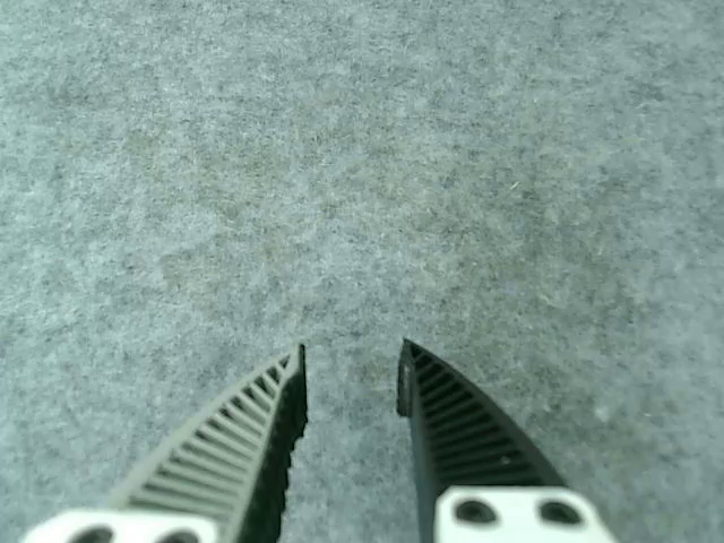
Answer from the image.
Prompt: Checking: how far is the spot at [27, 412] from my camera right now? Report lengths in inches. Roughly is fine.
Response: Close to 7 in.

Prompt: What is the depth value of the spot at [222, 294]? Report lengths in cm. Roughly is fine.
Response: It's about 18 cm away.

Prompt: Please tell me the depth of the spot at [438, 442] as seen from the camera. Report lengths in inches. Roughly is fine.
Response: That's 4 in.

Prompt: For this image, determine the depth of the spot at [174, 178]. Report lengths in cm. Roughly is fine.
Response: It's roughly 19 cm from the lens.

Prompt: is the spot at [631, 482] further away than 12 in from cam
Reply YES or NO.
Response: NO.

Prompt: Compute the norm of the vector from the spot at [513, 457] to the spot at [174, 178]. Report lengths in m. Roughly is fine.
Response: It's about 0.15 m.

